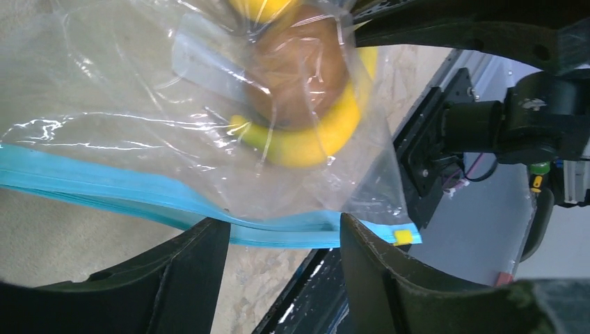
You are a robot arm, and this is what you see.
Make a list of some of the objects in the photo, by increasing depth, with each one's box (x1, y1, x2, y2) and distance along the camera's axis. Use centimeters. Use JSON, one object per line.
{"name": "brown round fruit", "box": [246, 5, 349, 130], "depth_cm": 19.4}
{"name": "yellow banana", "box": [230, 47, 377, 168], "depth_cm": 22.1}

